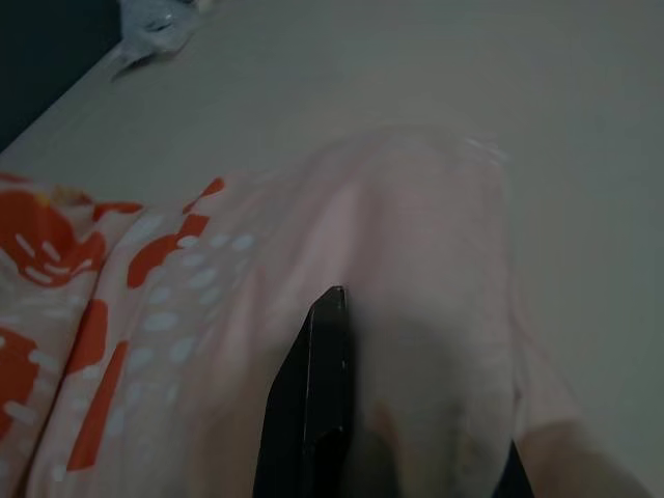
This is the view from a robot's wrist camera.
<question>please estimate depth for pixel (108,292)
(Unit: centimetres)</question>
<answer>23.3 centimetres</answer>
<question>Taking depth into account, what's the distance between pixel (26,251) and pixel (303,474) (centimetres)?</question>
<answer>24.7 centimetres</answer>
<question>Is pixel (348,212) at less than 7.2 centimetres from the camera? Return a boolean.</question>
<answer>false</answer>
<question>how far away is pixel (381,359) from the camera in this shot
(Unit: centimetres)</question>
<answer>8.5 centimetres</answer>
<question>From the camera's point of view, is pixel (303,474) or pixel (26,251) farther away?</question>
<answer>pixel (26,251)</answer>
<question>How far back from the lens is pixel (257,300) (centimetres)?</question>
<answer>12.8 centimetres</answer>
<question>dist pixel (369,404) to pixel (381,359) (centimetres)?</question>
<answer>1.0 centimetres</answer>
